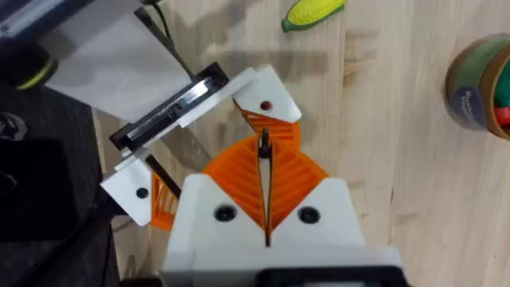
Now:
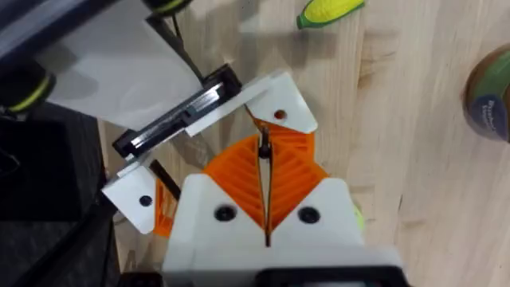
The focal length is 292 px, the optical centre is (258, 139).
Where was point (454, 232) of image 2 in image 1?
[446, 223]
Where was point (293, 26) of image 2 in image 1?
[278, 31]
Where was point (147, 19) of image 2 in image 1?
[135, 12]
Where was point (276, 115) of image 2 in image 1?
[262, 107]
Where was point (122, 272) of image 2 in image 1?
[121, 279]
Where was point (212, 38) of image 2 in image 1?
[202, 44]
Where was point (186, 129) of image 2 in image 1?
[179, 122]
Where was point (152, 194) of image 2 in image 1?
[148, 187]
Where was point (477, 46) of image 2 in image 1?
[453, 42]
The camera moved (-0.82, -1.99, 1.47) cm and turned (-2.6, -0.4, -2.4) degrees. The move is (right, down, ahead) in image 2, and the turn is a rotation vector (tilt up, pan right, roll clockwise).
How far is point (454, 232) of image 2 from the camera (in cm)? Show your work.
In image 1: (446, 223)
Lens distortion: small
Corrected for the turn = (446, 223) rotated by (2.6, 0.4, 2.4) degrees = (443, 217)
Disparity in y = 217 - 232 = -15 px
Pixels from centre = 217 - 139 = 78 px
Depth = (focal length * move down - pixels from centre * move ahead) / disparity = (292 * (-1.99) - 78 * 1.47) / (-15) = (-581.08 - 114.66) / (-15) = -695.74 / (-15) = 46.4 cm
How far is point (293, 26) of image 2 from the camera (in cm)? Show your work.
In image 1: (278, 31)
Lens distortion: small
Corrected for the turn = (278, 31) rotated by (2.6, 0.4, 2.4) degrees = (285, 17)
Disparity in y = 17 - 26 = -9 px, too small to triangulate
Estimated depth: about 37.1 cm
